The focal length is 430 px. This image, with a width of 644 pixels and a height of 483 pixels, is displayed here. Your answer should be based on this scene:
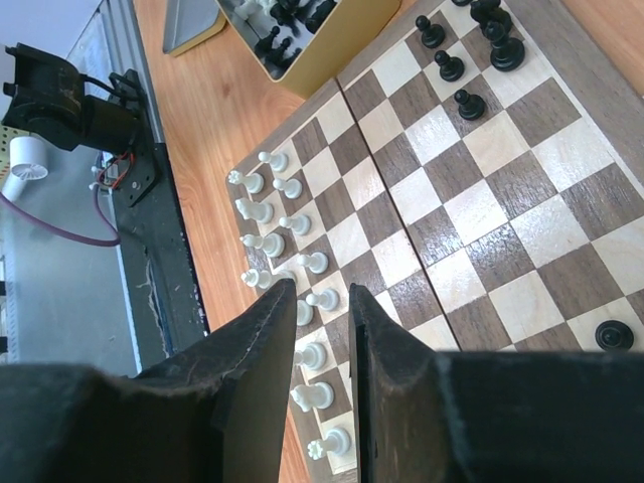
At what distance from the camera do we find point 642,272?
0.199 m

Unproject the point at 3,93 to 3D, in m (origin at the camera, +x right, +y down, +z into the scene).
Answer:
(-0.318, -0.148, 0.438)

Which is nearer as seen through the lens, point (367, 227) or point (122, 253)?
point (367, 227)

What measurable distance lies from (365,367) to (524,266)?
0.185 meters

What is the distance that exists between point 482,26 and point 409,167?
95 millimetres

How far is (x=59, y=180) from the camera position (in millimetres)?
723

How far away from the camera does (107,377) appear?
4.1 cm

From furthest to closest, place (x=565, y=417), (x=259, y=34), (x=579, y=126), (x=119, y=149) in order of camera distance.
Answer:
(x=119, y=149) → (x=259, y=34) → (x=579, y=126) → (x=565, y=417)

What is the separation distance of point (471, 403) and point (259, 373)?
6.6cm

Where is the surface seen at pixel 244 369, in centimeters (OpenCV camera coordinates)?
(-1.4, 2.3, 7.7)

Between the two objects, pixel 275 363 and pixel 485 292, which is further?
pixel 485 292

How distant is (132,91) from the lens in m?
0.590

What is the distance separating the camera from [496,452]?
30 millimetres

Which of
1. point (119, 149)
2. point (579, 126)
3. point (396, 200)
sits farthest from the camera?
point (119, 149)

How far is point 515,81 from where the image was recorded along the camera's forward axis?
9.83 inches

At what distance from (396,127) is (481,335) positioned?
0.149m

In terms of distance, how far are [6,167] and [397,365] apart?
0.956m

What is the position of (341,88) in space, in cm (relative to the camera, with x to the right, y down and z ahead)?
(1.5, -11.9, 33.4)

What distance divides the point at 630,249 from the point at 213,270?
1.160 ft

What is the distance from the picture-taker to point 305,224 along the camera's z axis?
0.333 metres

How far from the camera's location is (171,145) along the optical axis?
0.527 m

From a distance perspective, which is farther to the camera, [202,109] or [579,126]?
[202,109]

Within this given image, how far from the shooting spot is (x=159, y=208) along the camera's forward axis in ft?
1.709
